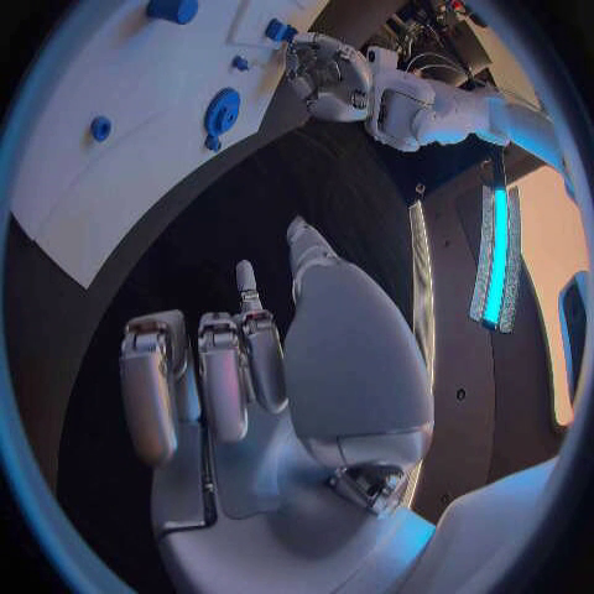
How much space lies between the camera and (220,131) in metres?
0.183

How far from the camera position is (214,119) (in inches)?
6.30

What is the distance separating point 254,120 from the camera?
0.263 metres

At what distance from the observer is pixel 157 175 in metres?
0.147

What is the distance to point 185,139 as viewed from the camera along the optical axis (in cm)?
15.0

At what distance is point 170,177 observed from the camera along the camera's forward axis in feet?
0.564

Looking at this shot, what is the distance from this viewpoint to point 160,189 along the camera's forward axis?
0.168 m
